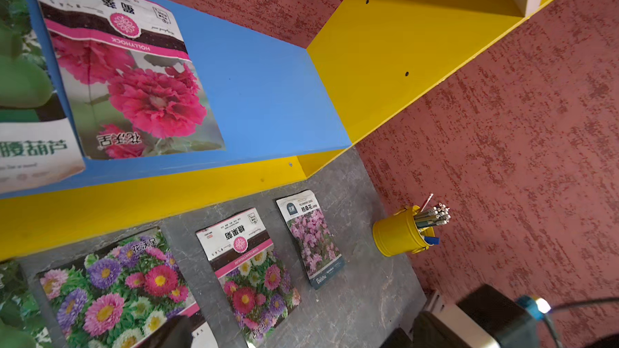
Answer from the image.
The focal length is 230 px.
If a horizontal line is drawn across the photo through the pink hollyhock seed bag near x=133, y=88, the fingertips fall below it.
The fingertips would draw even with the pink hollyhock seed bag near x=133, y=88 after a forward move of 15.5 cm.
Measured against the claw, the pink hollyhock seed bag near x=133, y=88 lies left.
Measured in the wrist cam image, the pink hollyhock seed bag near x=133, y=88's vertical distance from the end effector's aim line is 7.3 cm up.
